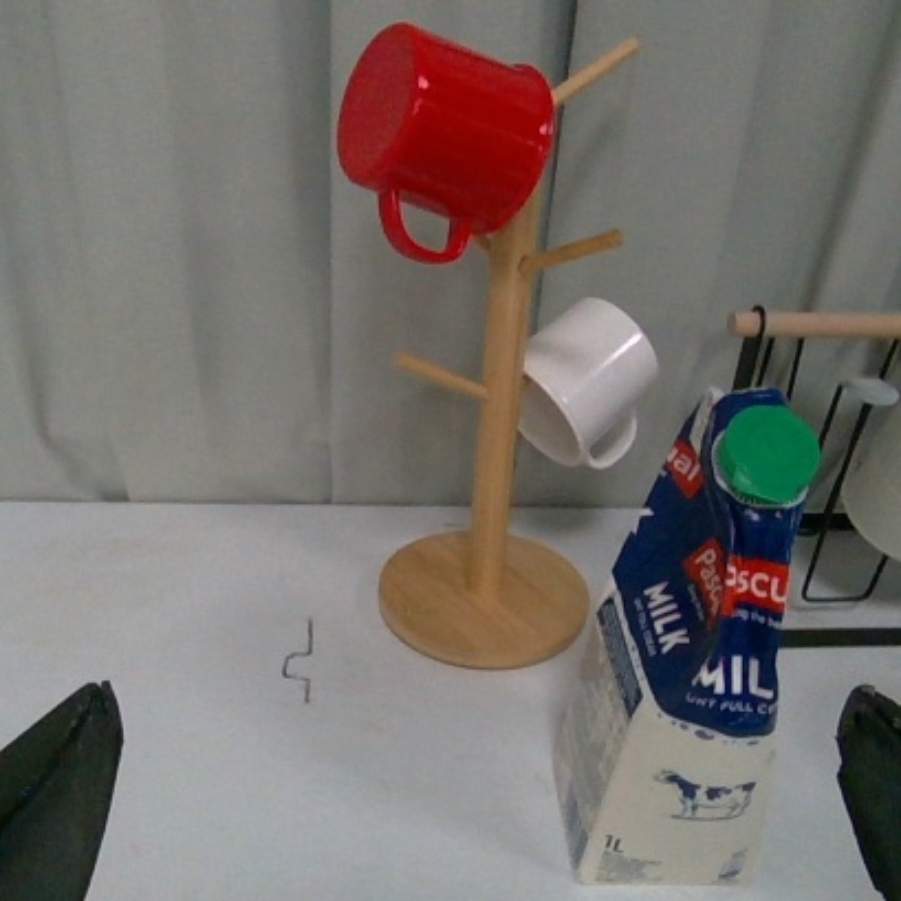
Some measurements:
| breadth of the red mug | 3.5 inches |
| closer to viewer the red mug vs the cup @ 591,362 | the red mug |
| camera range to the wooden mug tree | 20.4 inches |
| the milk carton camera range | 12.3 inches |
